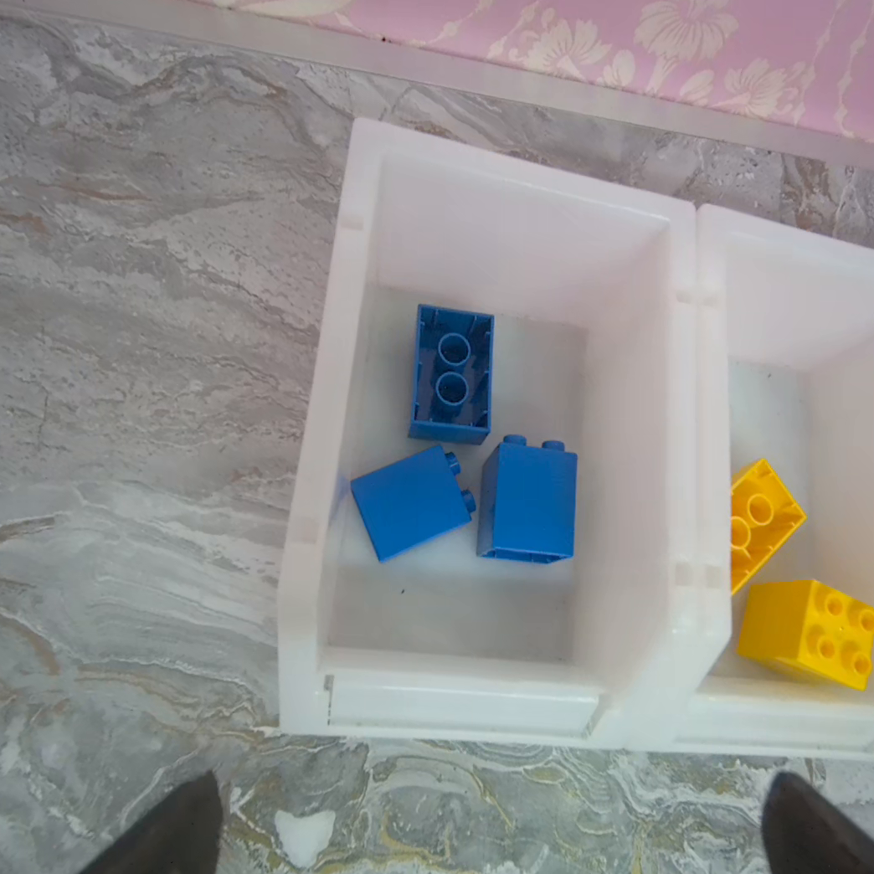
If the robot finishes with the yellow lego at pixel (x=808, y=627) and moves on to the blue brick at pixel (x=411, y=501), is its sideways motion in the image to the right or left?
left
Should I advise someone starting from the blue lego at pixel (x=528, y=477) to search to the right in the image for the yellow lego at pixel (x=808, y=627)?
yes
